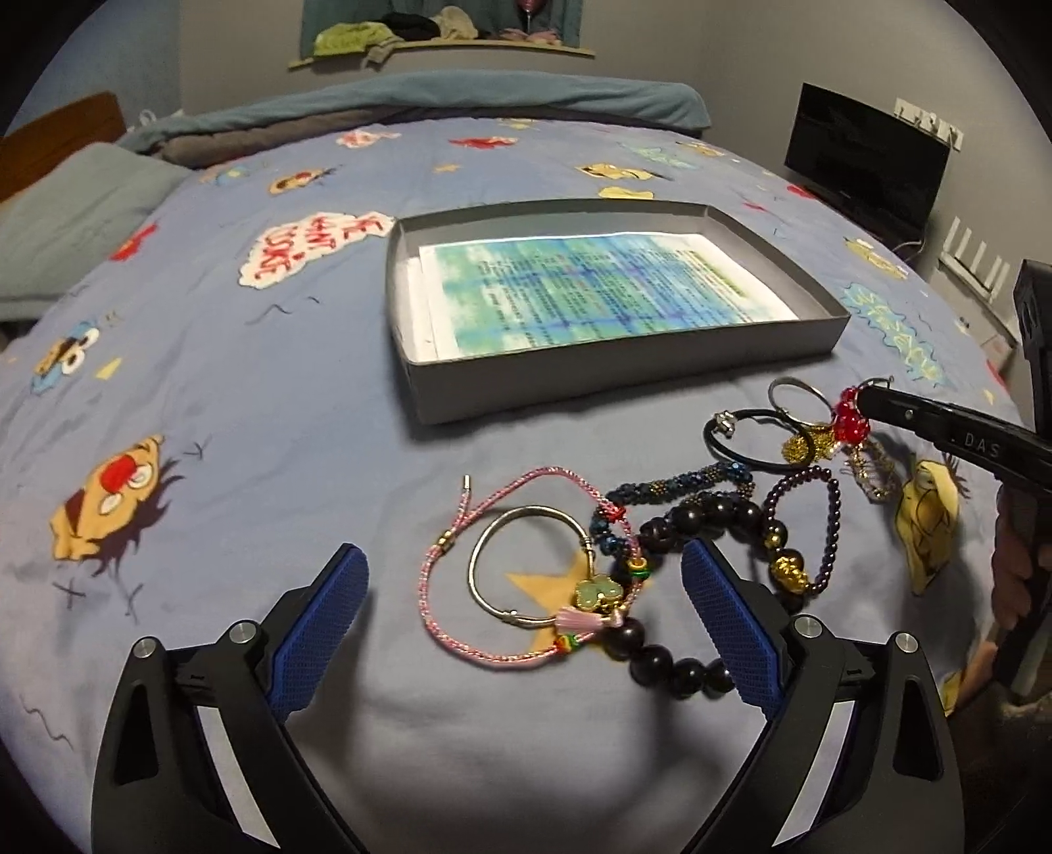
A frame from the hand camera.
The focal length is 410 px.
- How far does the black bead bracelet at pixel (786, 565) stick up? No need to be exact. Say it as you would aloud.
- two centimetres
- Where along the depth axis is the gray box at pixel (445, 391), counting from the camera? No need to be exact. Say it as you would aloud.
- seventeen centimetres
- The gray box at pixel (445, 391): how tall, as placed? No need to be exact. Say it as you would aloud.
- four centimetres
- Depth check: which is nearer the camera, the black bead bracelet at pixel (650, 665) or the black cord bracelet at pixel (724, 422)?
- the black bead bracelet
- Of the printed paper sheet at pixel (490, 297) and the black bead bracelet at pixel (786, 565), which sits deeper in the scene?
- the printed paper sheet
